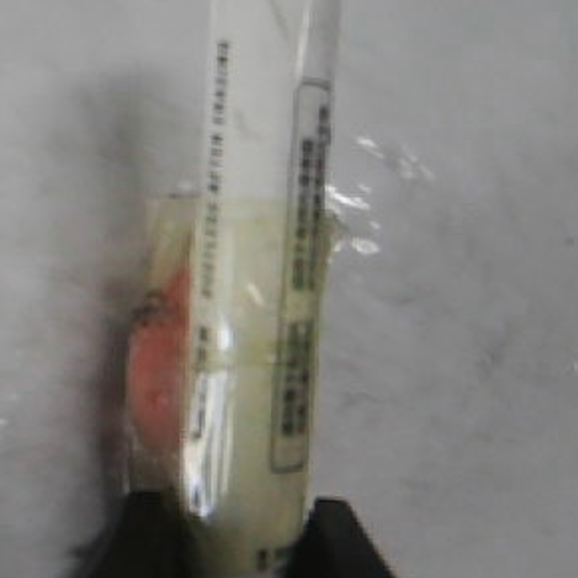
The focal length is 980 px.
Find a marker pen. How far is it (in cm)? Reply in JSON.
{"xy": [260, 246], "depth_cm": 9.6}
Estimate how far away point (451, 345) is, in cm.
17.6
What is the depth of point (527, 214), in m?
0.194
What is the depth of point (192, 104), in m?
0.147
